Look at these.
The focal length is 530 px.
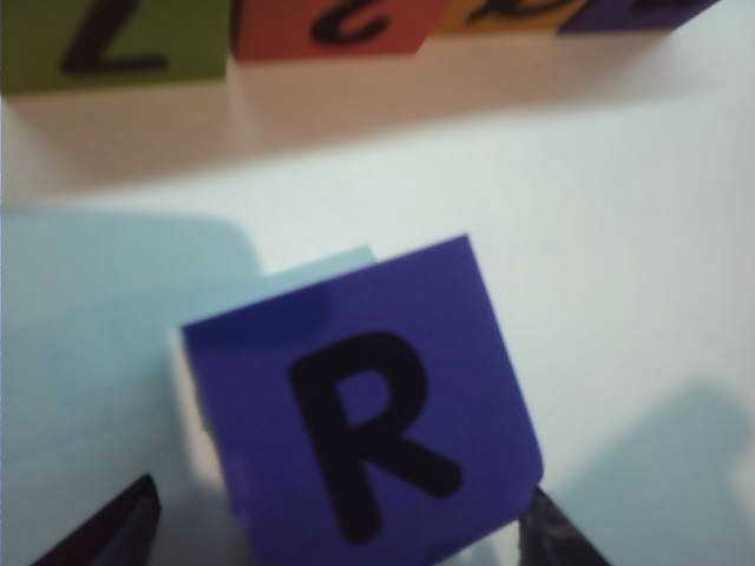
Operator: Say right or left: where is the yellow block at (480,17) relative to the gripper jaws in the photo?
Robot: right
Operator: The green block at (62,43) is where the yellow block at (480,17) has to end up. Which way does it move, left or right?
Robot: left
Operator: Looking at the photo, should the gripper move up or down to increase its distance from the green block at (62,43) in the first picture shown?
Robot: down
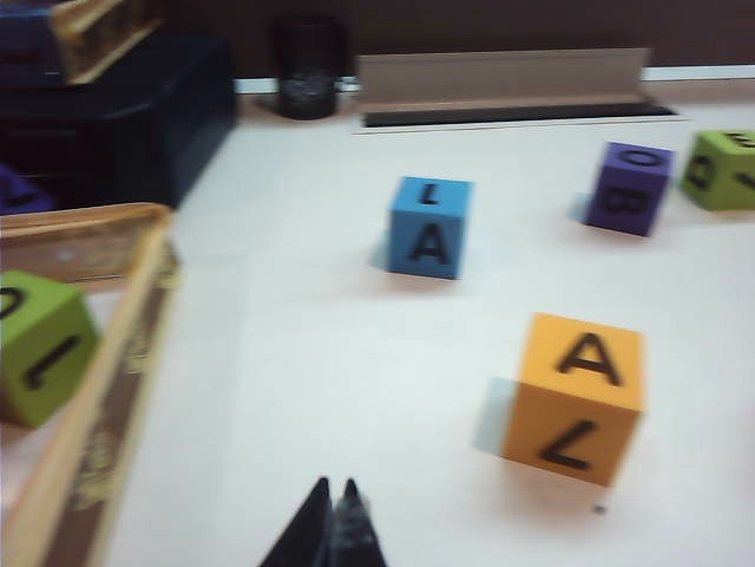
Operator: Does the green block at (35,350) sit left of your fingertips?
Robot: Yep
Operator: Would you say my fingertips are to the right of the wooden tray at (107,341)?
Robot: Yep
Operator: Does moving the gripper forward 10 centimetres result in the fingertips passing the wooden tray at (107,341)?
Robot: Nope
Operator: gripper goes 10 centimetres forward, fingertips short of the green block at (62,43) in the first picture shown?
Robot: Nope
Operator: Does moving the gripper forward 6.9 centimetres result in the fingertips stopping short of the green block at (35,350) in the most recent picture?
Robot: Yep
